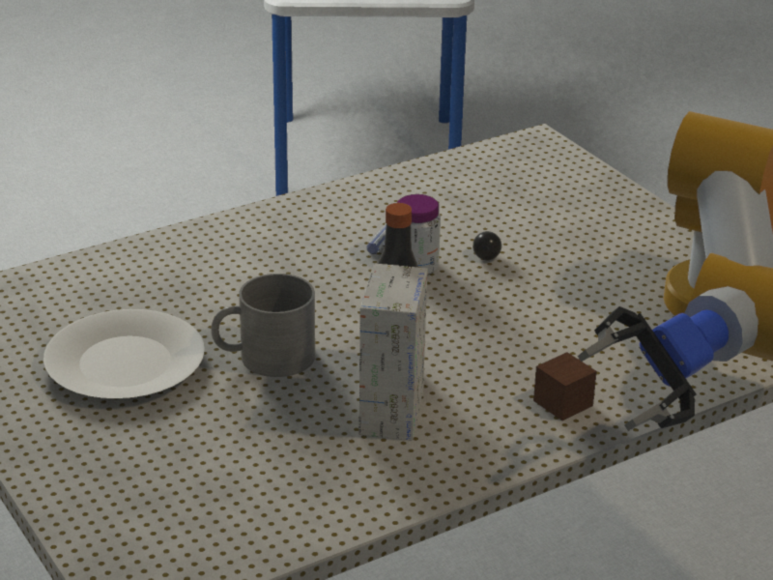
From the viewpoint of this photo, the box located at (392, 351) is 1.84 m away.
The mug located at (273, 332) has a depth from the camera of 1.97 m.
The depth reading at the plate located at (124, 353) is 2.03 m.
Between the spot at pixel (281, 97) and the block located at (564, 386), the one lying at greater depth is the spot at pixel (281, 97).
